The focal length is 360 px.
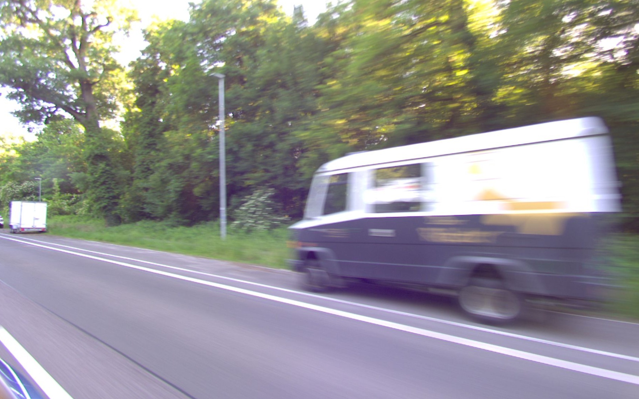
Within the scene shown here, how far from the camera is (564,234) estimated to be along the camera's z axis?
454cm

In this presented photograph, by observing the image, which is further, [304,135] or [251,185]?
[251,185]

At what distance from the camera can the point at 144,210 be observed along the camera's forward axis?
102ft

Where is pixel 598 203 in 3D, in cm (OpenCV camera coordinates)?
(329, 5, 440)

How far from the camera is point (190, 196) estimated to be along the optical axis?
25.1m

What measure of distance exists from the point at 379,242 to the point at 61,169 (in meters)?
54.4

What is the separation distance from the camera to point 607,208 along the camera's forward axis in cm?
435

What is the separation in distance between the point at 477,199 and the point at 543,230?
89cm

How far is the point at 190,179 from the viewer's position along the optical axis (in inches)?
912

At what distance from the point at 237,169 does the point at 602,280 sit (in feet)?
62.6

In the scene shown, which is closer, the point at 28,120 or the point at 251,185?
the point at 251,185

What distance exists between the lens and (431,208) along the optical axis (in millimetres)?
5620

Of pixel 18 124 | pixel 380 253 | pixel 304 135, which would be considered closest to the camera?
pixel 380 253

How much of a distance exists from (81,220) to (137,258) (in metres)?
31.8

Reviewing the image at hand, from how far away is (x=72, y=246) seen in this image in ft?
55.8

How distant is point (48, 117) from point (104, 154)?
276 inches

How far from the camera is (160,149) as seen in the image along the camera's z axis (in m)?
29.0

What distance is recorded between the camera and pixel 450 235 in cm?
537

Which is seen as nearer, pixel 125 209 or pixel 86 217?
pixel 125 209

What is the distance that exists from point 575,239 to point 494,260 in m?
0.94

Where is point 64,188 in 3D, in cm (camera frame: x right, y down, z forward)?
(-3545, -152, 4979)

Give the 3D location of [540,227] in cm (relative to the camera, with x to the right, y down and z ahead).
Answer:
(281, 34, 472)

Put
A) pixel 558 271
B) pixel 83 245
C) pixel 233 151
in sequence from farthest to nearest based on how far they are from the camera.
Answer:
1. pixel 233 151
2. pixel 83 245
3. pixel 558 271
